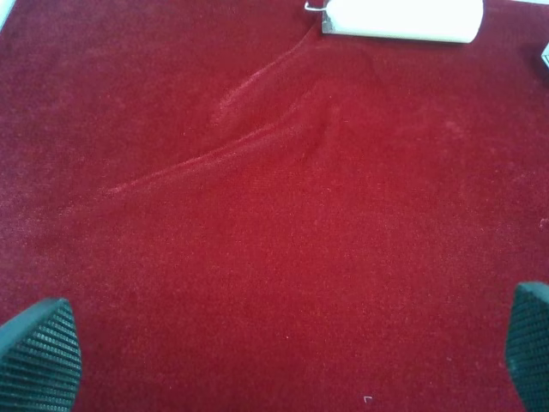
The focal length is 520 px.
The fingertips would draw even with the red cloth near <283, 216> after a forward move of 283 mm.
